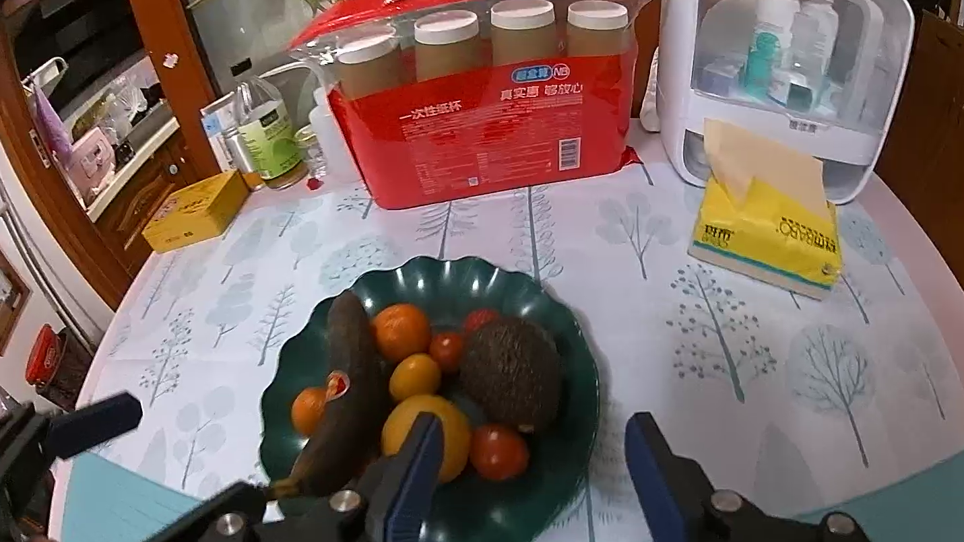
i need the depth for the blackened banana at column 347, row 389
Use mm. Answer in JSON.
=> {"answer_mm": 225}
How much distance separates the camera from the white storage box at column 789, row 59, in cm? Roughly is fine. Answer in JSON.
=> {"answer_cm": 31}
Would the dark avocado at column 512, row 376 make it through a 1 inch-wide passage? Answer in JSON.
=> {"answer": false}
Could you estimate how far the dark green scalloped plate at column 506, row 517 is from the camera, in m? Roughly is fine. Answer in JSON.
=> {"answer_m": 0.22}
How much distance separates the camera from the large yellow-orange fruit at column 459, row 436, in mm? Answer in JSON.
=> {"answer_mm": 219}
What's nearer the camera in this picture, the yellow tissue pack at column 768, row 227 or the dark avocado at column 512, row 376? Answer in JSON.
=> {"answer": "dark avocado"}
